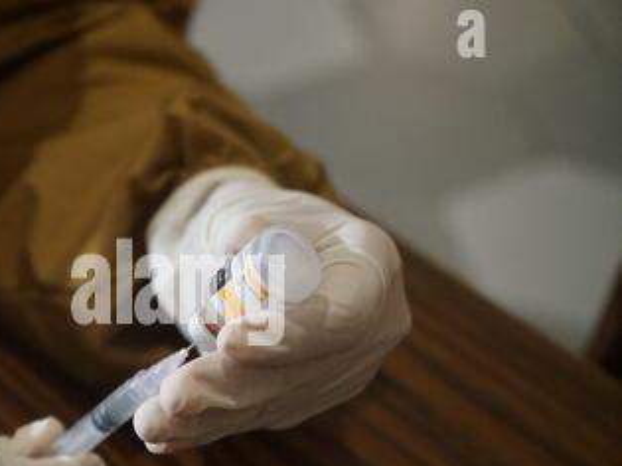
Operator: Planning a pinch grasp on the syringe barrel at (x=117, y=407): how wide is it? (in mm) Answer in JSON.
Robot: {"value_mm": 11}
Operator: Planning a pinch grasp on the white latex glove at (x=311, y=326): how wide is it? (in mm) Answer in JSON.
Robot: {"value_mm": 92}
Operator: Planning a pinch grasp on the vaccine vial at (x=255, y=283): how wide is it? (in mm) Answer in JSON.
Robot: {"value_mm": 21}
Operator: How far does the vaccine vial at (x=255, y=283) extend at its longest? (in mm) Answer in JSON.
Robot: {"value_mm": 50}
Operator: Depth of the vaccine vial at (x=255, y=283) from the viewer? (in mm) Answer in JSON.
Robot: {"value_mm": 474}
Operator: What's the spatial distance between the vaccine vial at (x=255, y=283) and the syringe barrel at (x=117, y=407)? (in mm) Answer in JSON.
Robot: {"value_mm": 81}
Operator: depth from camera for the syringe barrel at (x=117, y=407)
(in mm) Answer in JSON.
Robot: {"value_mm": 524}
